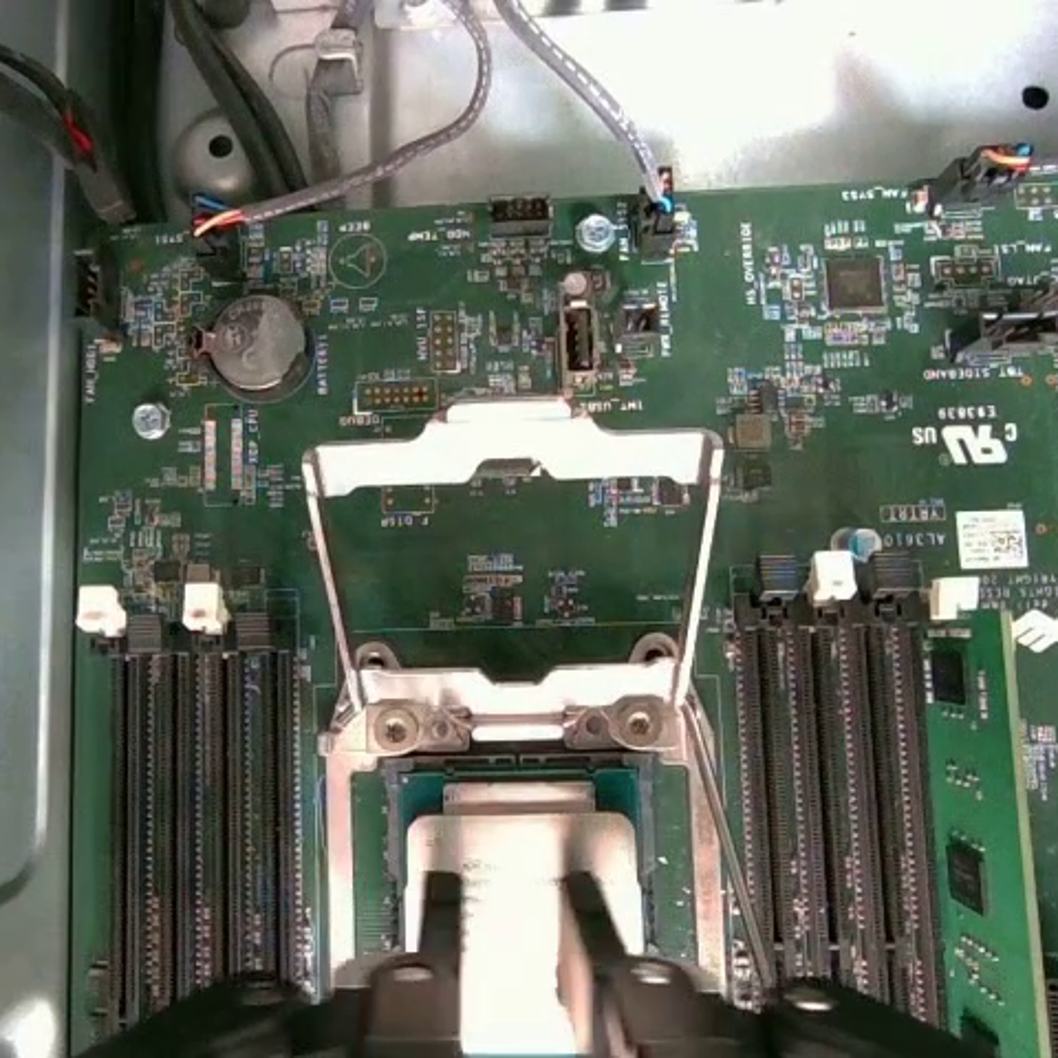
Query: How broad is the white sticker? In cm, please. Tell me briefly.
Result: About 1.3 cm across.
Query: What's the 3D distance the white sticker @ (992, 536) to the coin battery @ (256, 340)? In cm, please. Tell me briefly.
Result: Around 15.2 cm.
